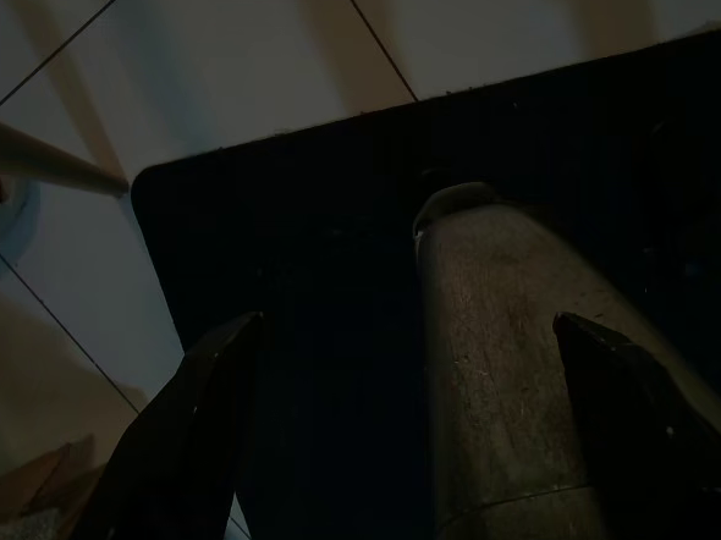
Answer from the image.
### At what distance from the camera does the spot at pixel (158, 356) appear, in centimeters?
About 62.7 cm.

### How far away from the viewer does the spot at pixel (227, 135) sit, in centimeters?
About 55.8 cm.

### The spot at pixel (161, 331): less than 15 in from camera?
No.

